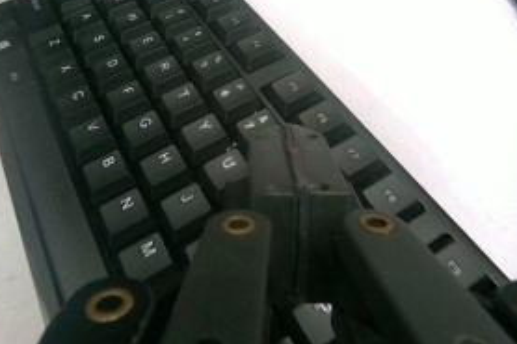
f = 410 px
Operator: What's the ctrl key at column 144, row 259's width? Answer in a sentence.
Robot: That'd be about 15 mm.
Operator: What's the camera depth reading for the keyboard? Tell me briefly.
Robot: Somewhere near 178 mm.
Operator: Along the viewing direction, how far away is the ctrl key at column 144, row 259? Tell me briefly.
Robot: 128 mm, roughly.
